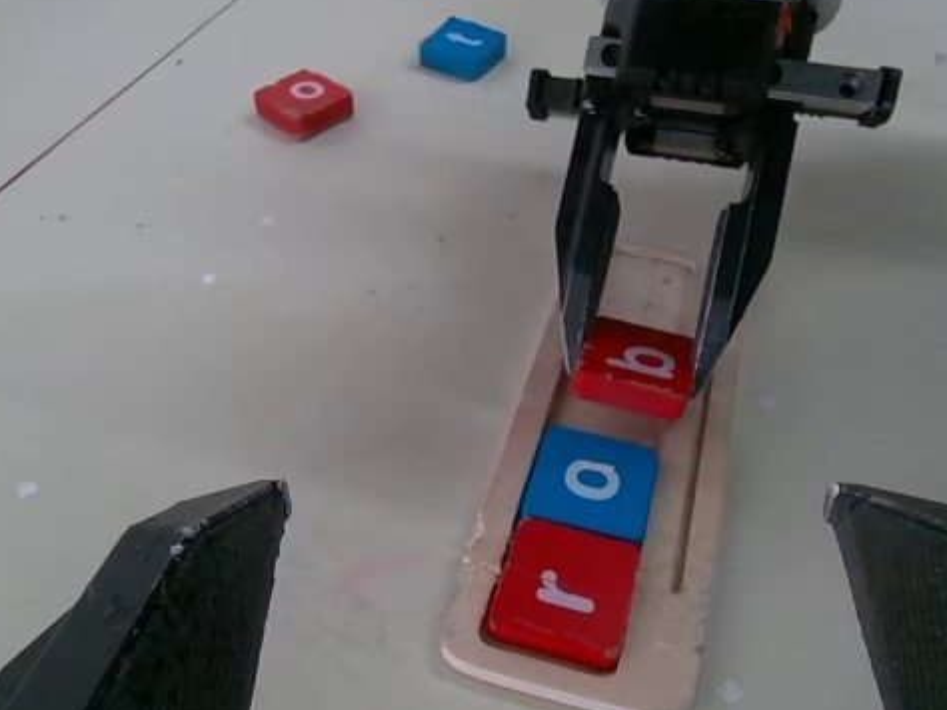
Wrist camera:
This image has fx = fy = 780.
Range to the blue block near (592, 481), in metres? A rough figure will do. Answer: Its depth is about 0.20 m.
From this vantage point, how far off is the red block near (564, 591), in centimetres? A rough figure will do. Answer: The camera is 18 cm from the red block near (564, 591).
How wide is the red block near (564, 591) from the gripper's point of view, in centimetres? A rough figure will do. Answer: About 3 cm, judging by the image.
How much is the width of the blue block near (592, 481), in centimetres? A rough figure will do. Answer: About 3 cm across.
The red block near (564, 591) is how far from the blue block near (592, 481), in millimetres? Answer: 33 mm
